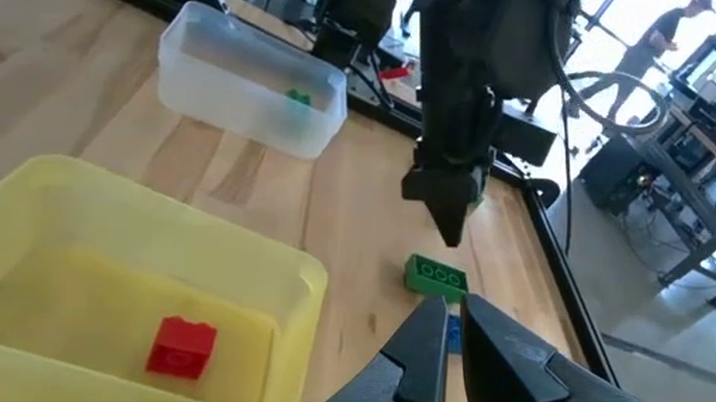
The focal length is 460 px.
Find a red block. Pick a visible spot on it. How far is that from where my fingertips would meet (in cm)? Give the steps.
Where the fingertips would meet: pixel (464, 321), depth ≈ 10.9 cm
Red block: pixel (183, 343), depth ≈ 26.9 cm
Forward = object depth - fingertip depth = 26.9 - 10.9 = 16.0 cm
Right of the fingertips ≈ -14.9 cm
Down from the fingertips ≈ 4.1 cm
Distance = √(forward² + right² + down²) = √(16.0² + (-14.9)² + 4.1²) = 22.2 cm
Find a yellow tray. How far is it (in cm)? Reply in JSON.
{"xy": [101, 259], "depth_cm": 30.9}
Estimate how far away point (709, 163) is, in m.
3.540
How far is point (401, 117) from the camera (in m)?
0.685
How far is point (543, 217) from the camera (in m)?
0.716
